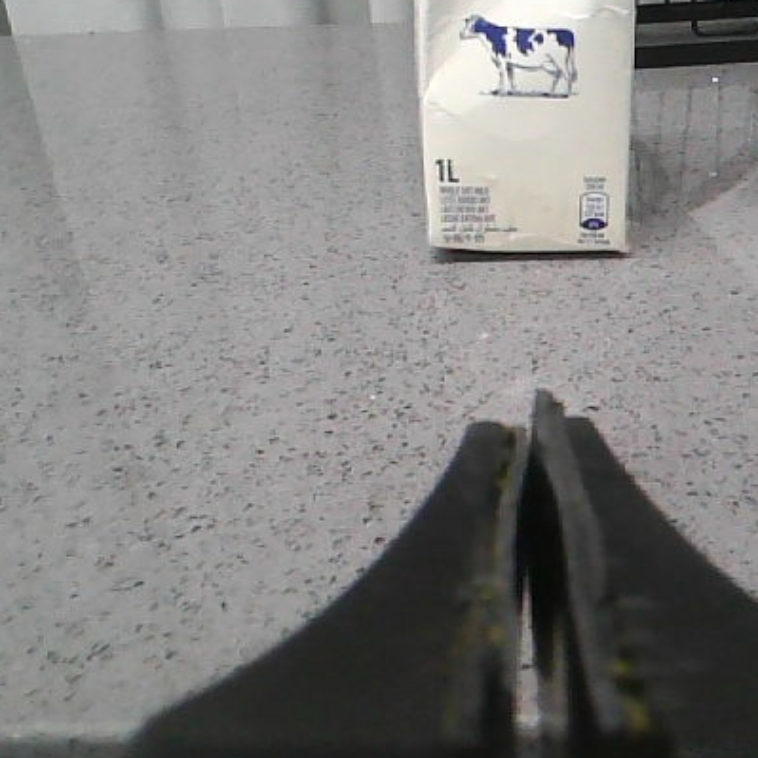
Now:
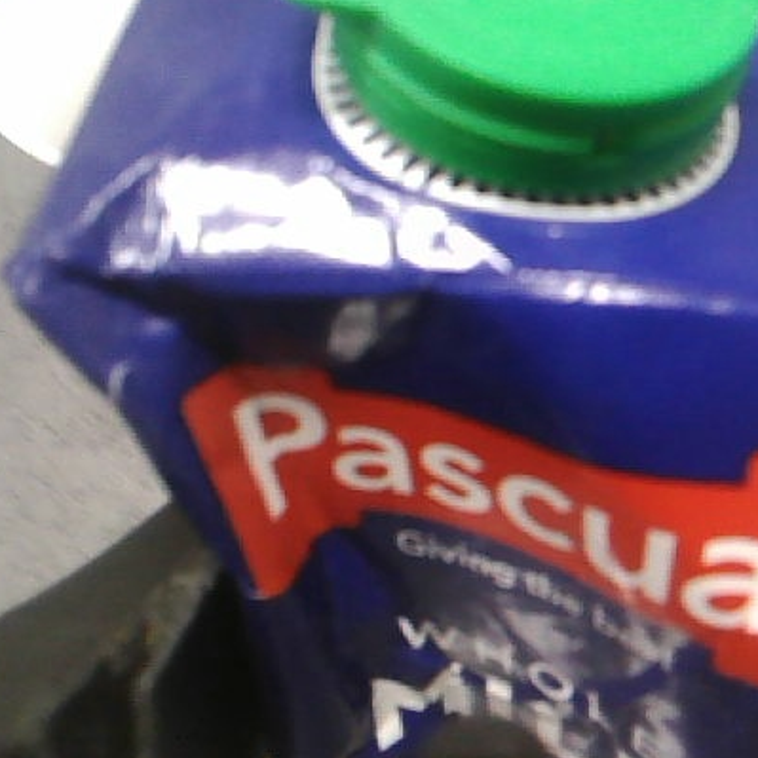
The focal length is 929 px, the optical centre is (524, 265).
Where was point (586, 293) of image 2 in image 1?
out of view
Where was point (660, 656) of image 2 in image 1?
out of view
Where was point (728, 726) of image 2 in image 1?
out of view
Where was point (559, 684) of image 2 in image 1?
out of view
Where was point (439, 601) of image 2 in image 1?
out of view
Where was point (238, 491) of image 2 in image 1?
out of view
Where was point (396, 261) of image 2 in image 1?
out of view
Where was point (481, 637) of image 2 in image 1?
out of view
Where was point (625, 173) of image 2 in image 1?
out of view
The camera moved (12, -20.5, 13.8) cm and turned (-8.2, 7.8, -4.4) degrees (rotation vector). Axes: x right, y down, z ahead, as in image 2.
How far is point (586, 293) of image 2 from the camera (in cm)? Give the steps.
Match in image 1: out of view, so can't triangulate
Depth by eye ≈ 5.3 cm
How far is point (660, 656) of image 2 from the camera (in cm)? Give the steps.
Match in image 1: out of view, so can't triangulate
Depth by eye ≈ 7.4 cm
